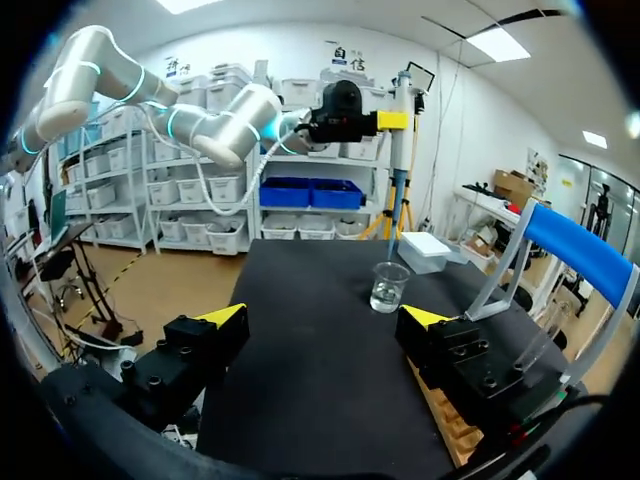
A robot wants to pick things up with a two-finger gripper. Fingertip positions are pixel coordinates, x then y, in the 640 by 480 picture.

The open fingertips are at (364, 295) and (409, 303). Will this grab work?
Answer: No

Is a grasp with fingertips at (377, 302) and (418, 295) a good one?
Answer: No

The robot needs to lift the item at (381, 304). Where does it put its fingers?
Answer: [[366, 278], [410, 290]]

